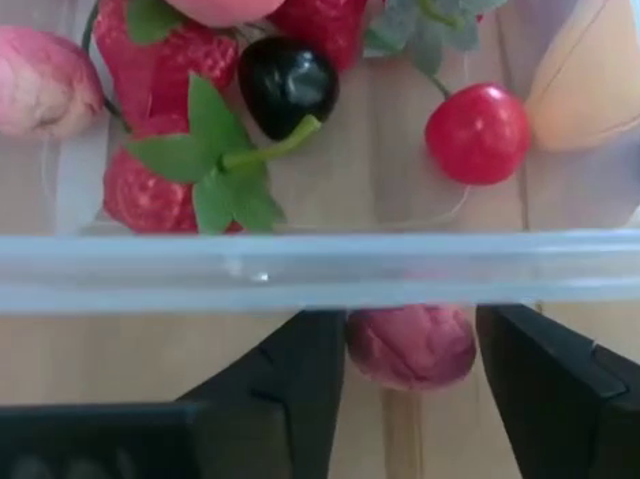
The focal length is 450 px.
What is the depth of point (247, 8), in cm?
9.0
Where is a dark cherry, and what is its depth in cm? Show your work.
Position in the image: (289, 81)
Edges: (246, 100), (329, 63)
Apparent size = sqrt((329 - 246)**2 + (100 - 63)**2) = 91 px
Actual size ~ 2.2 cm
Distance = focal length * actual size / apparent size = 450 * 2.2 / 91 = 10.9 cm
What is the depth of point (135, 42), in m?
0.094
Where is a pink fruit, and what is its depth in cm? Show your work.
Position in the image: (32, 82)
Edges: (32, 29), (32, 135)
Apparent size = 135 - 29 = 106 px
Actual size ~ 2.4 cm
Distance = focal length * actual size / apparent size = 450 * 2.4 / 106 = 10.2 cm
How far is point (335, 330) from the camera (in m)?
0.085
